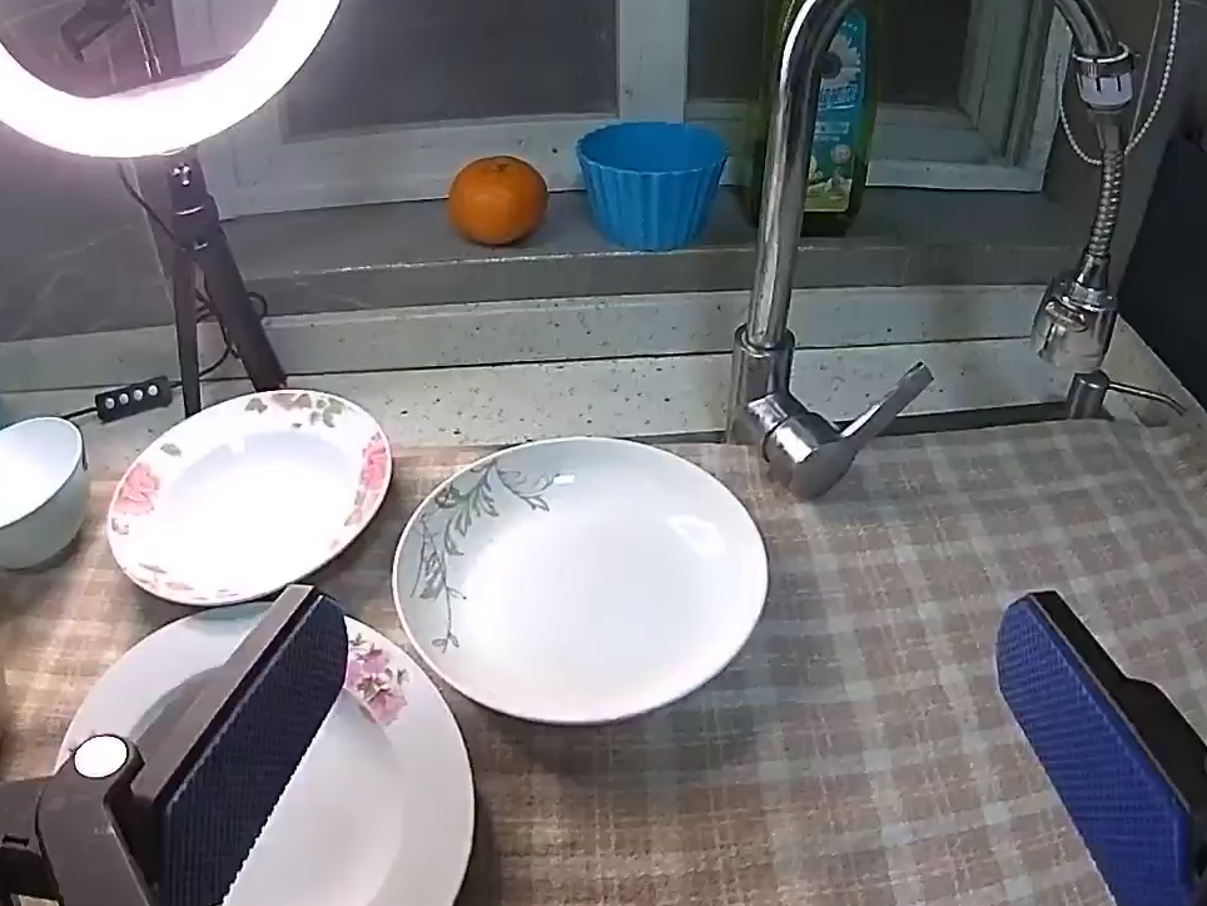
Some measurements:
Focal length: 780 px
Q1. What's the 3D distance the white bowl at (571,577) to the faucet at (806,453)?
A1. 14.2cm

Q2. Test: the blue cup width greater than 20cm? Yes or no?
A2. No

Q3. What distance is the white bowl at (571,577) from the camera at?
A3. 38.8cm

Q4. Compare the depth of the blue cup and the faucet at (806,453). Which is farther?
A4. The blue cup

